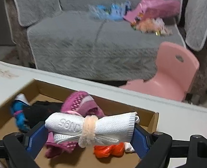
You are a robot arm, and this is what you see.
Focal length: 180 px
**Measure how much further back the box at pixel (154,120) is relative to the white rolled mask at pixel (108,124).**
20.0 centimetres

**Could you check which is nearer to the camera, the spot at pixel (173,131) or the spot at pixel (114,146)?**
the spot at pixel (114,146)

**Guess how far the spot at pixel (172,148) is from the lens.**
8.9 centimetres

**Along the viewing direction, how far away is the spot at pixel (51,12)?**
150.5 centimetres

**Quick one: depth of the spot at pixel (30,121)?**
29.4 centimetres

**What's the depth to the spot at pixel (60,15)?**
152.2 centimetres

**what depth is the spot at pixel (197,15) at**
85.0 centimetres

